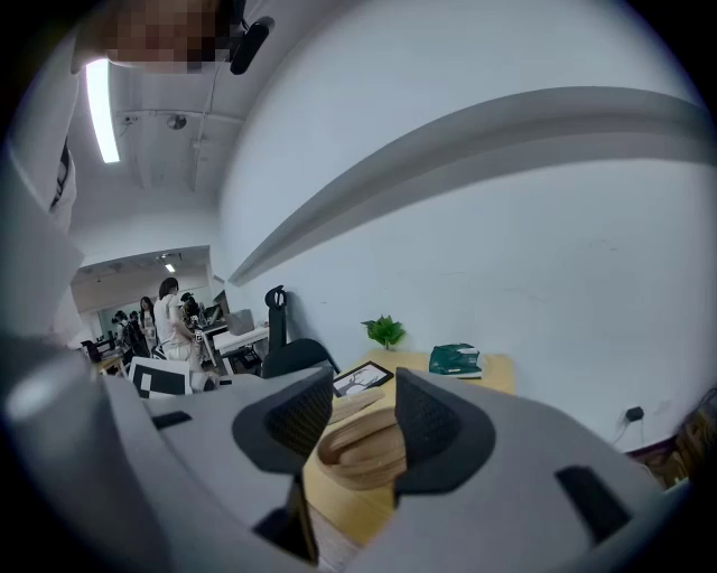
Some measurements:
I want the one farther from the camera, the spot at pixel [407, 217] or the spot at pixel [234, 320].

The more distant is the spot at pixel [234, 320].

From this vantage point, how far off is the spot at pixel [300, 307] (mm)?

About 1217 mm.

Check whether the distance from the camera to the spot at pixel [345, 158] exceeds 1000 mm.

No

